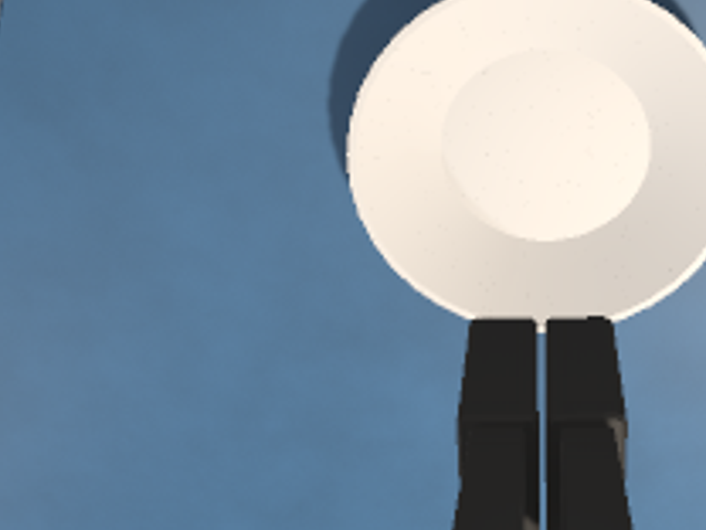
How far away does the plate @ <544, 151> sit from the point where this was shot? (in centimetres)
31.7 cm
how far between pixel <643, 11> and the plate @ <544, 151>
(in centimetres)
7.2 cm
Compute the depth of pixel <643, 11> in camera coordinates. (in centimetres)
26.3 cm
Estimate how far pixel <266, 79> lies from pixel <100, 144> in the physical scene. (in centimetres)
7.5 cm
Estimate the distance between the camera and pixel <266, 79>. (in centimetres)
33.0 cm
How far does pixel <140, 151> lie from the point of view of this shot? (in centimetres)
35.8 cm
Guess how far pixel <100, 144> is from the lens. (in centimetres)
36.1 cm
